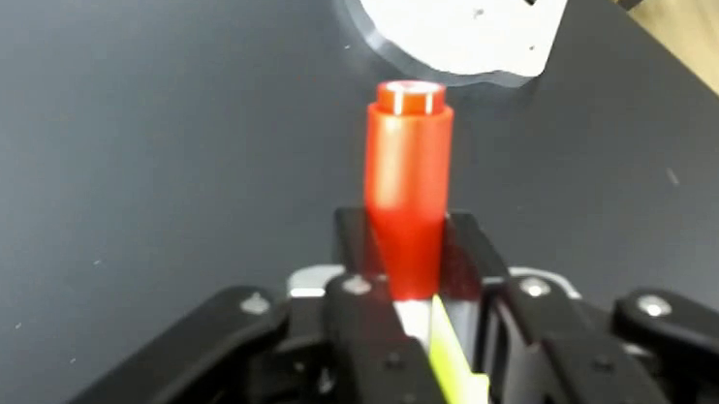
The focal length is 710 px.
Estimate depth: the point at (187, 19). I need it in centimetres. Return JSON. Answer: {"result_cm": 42.9}
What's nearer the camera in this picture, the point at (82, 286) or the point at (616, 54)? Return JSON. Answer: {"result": "point at (82, 286)"}
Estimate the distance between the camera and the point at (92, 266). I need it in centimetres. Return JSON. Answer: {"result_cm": 36.0}
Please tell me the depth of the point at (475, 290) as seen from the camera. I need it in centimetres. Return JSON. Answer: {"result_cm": 14.3}
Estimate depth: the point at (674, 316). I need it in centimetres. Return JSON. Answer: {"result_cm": 12.4}
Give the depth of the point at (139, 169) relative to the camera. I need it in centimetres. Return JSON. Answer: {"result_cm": 38.7}
